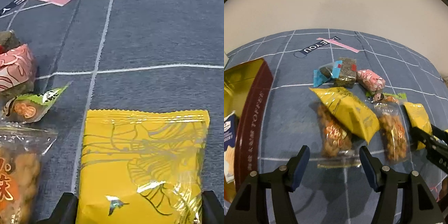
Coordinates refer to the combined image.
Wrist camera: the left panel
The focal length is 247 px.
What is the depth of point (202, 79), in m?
0.164
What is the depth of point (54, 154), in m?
0.151
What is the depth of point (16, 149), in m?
0.138
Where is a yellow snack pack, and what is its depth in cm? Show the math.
Position in the image: (142, 182)
Edges: (78, 196), (201, 199)
Size in pixels = √((201 - 78)² + (199 - 196)²) = 123 px
Physical size ≈ 5.8 cm
Distance from the camera = focal length × physical size / size in pixels = 247 × 5.8 / 123 = 11.6 cm
